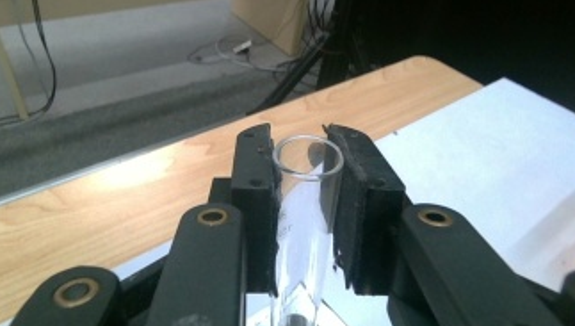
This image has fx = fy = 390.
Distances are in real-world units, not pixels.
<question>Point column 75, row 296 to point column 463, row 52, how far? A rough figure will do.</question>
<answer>1264 mm</answer>
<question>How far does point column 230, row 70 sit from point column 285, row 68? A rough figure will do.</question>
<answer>250 mm</answer>
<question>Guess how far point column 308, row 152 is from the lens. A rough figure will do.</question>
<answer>97 mm</answer>
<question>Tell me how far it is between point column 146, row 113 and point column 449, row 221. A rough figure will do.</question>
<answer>1453 mm</answer>
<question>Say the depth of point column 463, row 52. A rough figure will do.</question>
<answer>1148 mm</answer>
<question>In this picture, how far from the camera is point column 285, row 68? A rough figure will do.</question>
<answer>1747 mm</answer>
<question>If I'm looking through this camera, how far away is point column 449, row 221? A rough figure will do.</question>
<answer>75 mm</answer>
